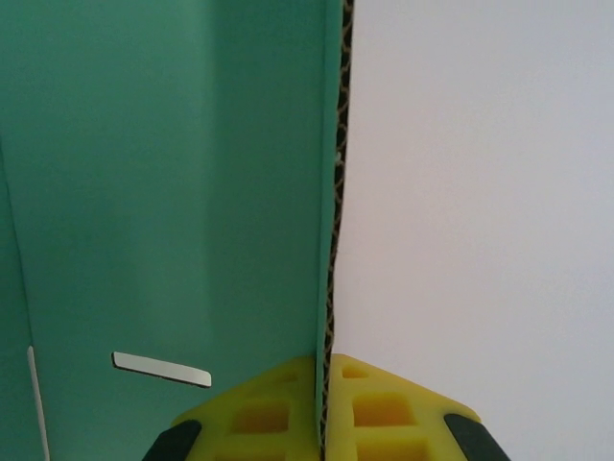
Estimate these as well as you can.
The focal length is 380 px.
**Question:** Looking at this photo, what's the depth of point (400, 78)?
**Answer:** 12.3 inches.

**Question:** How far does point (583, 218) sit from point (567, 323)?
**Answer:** 3.7 inches.

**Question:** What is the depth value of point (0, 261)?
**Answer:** 3.5 inches.

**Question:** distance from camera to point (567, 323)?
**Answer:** 12.8 inches.

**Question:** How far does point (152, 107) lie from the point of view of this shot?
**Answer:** 3.4 inches.

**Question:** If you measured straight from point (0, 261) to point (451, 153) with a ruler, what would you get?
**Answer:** 12.1 inches.

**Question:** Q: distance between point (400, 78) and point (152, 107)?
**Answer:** 10.7 inches.

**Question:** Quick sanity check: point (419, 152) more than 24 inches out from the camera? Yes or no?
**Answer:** No.

